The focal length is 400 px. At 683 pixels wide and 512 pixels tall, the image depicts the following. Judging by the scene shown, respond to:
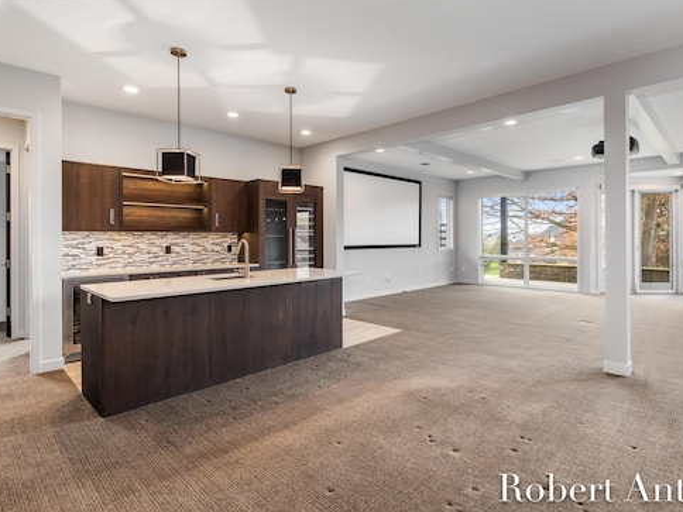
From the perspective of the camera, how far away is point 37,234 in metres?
3.72

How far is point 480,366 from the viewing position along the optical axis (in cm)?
386

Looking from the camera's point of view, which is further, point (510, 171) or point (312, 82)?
point (510, 171)

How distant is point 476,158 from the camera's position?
7.78 m

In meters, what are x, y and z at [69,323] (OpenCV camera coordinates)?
(-2.73, 0.68, 4.04)

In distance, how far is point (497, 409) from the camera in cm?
289

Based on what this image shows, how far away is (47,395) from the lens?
3196 mm

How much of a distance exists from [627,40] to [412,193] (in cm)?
621

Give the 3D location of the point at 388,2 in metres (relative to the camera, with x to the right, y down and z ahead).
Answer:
(0.32, -1.74, 2.72)

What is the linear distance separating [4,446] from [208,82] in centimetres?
339

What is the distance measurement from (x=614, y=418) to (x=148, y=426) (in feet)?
10.3

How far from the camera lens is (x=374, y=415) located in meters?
2.80

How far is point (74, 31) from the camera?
10.0 feet

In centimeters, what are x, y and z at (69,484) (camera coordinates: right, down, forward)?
(-136, 114, 203)

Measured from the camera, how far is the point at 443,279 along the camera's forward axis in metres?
10.5

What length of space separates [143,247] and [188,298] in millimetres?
2542

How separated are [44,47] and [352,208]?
17.8 ft

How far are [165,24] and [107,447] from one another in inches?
115

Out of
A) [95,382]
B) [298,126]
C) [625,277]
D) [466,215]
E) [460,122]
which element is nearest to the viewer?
[95,382]

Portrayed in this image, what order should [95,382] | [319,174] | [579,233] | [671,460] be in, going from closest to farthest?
[671,460] → [95,382] → [319,174] → [579,233]

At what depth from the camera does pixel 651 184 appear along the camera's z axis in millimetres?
8541

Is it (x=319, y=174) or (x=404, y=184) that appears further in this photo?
(x=404, y=184)

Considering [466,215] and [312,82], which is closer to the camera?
[312,82]
